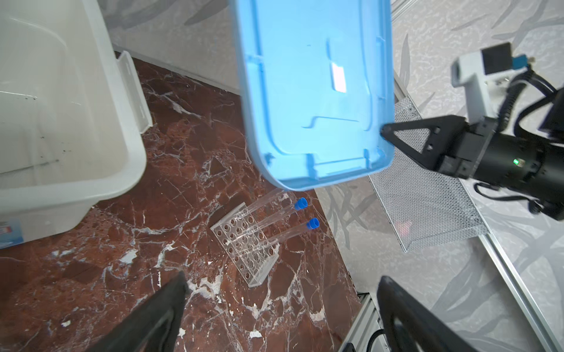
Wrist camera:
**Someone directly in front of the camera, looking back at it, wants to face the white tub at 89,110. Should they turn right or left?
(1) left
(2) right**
(2) right

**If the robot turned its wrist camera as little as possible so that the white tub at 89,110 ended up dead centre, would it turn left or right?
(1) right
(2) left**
(2) left

